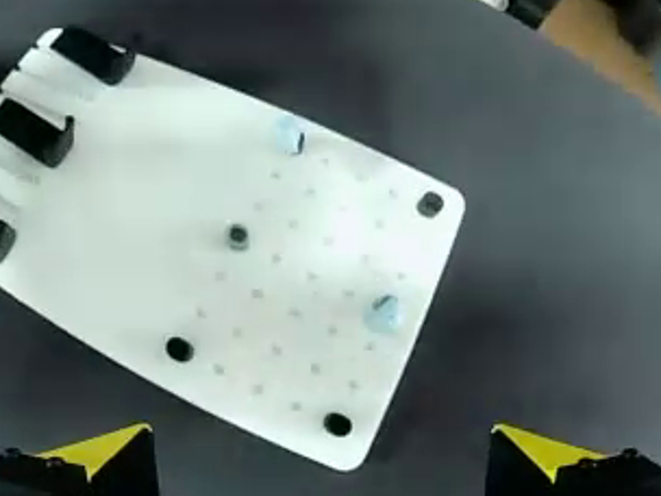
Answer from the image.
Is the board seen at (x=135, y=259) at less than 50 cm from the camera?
Yep
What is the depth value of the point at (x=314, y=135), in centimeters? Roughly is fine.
Roughly 25 cm
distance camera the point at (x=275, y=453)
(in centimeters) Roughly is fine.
Roughly 20 cm
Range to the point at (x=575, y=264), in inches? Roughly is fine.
Roughly 10 in
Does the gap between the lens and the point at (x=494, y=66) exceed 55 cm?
Nope
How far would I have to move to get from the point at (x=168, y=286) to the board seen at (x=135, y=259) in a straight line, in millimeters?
Roughly 22 mm
